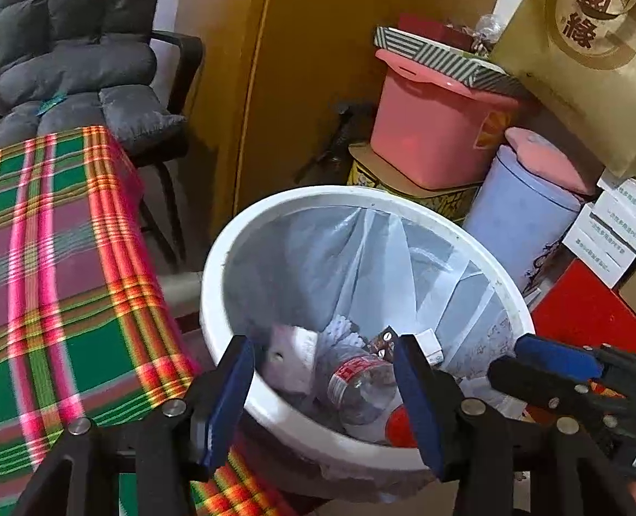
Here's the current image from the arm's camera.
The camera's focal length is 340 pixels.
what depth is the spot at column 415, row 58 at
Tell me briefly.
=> The depth of the spot at column 415, row 58 is 44.5 centimetres.
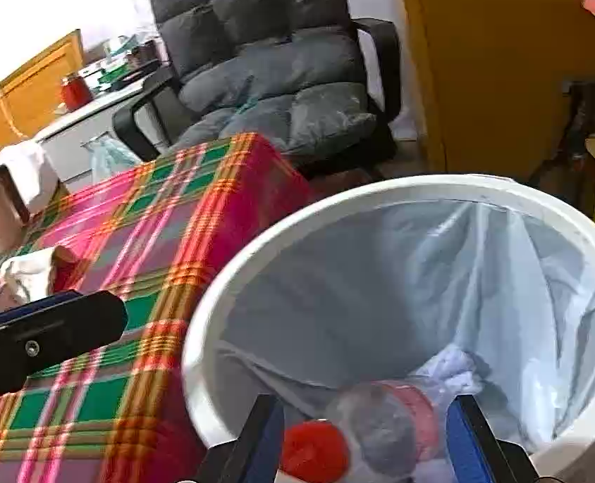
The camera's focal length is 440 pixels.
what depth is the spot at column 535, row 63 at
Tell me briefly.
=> The depth of the spot at column 535, row 63 is 48.0 centimetres.
